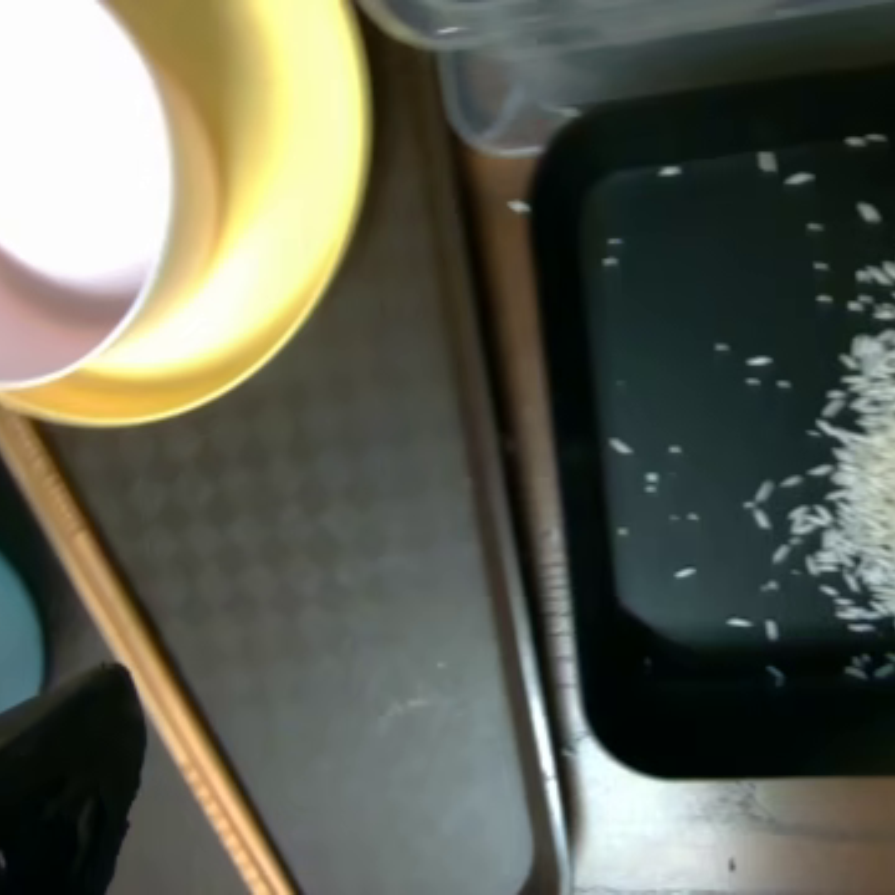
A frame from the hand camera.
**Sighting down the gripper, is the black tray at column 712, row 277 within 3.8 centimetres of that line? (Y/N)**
N

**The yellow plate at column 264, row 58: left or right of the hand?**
Left

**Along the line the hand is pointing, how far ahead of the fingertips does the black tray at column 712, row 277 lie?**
17.5 centimetres

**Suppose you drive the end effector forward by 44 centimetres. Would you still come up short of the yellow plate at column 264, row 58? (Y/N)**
N

